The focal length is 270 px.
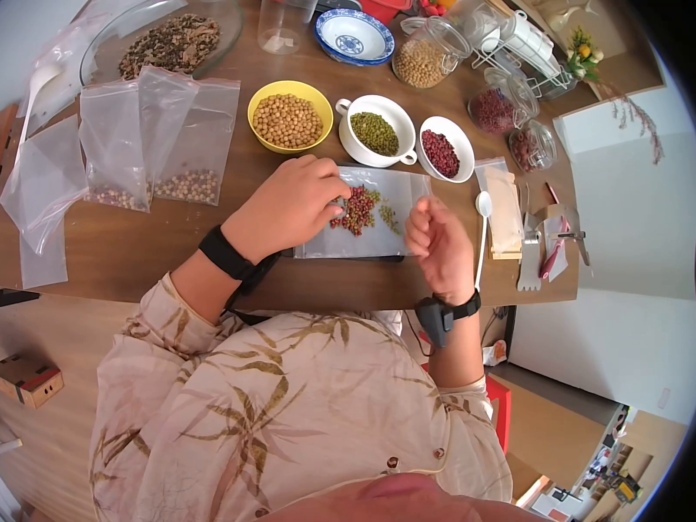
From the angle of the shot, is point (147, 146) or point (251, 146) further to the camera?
point (251, 146)

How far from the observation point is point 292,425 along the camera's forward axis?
20.4 centimetres

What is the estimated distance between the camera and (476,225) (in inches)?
19.34

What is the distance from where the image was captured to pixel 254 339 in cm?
26.5

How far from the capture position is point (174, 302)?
10.00 inches

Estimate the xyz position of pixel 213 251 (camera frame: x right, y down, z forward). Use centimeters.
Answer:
(-13.8, -1.1, 25.2)

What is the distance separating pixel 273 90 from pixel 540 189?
720mm

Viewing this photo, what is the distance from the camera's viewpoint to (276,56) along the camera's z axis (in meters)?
0.374

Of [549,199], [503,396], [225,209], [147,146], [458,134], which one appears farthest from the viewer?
[503,396]

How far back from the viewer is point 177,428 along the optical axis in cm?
15.4

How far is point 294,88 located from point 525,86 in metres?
0.490

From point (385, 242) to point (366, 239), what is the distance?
0.104 feet

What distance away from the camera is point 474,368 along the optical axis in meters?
0.361

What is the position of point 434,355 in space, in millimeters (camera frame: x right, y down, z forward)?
(134, 139, 368)

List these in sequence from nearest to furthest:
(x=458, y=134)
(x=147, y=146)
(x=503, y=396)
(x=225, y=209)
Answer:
(x=147, y=146) < (x=225, y=209) < (x=458, y=134) < (x=503, y=396)

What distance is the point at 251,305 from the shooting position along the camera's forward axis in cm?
38.4

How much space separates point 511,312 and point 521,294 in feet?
3.725

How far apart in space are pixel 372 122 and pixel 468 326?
1.134ft

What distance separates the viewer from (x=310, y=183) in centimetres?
29.1

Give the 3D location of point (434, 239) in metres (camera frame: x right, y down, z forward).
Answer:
(0.122, -0.030, 0.363)

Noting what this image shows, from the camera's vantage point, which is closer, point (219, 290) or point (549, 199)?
point (219, 290)

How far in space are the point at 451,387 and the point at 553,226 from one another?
54.1 cm
